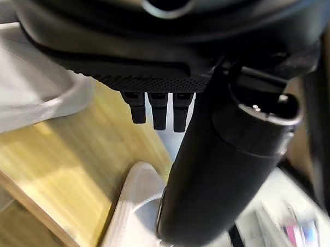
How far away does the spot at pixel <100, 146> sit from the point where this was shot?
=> Roughly 253 millimetres.
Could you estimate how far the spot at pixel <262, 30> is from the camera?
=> It's roughly 42 millimetres from the lens.
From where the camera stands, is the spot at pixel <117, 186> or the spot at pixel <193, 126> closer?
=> the spot at pixel <193, 126>
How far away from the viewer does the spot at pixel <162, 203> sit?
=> That's 99 millimetres.
